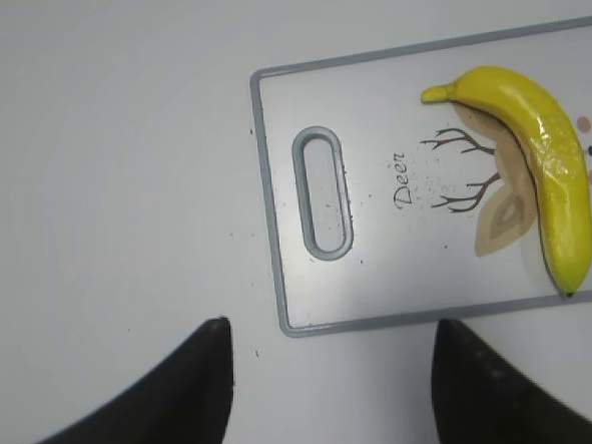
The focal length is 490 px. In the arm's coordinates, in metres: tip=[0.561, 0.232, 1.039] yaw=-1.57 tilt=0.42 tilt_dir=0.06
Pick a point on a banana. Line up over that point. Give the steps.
Banana: pixel (497, 90)
Spot straight below the gripper: (336, 287)
Error right in the image ≈ 0.117 m
Error up in the image ≈ 0.147 m
Image right, in the arm's axes = (cos(yaw), sin(yaw)) = (cos(-1.57), sin(-1.57)) = (0.001, -1.000)
Image up, in the arm's axes = (-sin(yaw), cos(yaw)) = (1.000, 0.001)
Move = error right × image right + error up × image up = 0.117 × (0.001, -1.000) + 0.147 × (1.000, 0.001) = (0.147, -0.117) m
Target = tip + move = (0.561, 0.232) + (0.147, -0.117) = (0.708, 0.115) m
Distance to move = √(0.147² + (-0.117)²) = 0.188 m
Lined up to begin with (within 0.02 m)? 0.188 ≥ 0.02, so no
